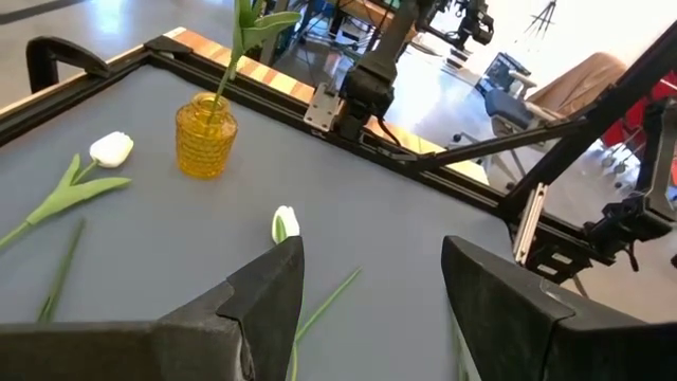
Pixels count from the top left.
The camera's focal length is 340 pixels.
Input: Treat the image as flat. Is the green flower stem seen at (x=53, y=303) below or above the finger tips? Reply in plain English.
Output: The green flower stem seen at (x=53, y=303) appears below the finger tips in the image.
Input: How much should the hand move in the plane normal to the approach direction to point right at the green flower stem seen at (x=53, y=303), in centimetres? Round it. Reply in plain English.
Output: The planar move that aligns the end effector with the green flower stem seen at (x=53, y=303) is 26 cm to the left and 13 cm down.
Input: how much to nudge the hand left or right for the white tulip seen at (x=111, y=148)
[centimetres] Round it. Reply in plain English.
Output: The side-to-side move that centers the gripper on the white tulip seen at (x=111, y=148) is 28 cm to the left.
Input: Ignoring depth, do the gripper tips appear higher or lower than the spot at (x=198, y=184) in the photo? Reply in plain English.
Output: In the photo, the gripper tips appear lower than the spot at (x=198, y=184).
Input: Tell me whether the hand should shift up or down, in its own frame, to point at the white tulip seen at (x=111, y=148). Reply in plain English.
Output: To aim directly at the white tulip seen at (x=111, y=148), the end effector must shift, in its own frame, down.
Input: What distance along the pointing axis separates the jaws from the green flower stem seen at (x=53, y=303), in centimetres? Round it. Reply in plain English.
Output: The approach-axis offset between the TCP and the green flower stem seen at (x=53, y=303) is 14 cm.
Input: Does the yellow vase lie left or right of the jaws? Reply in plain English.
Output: The side of the gripper that the yellow vase is on is the left.
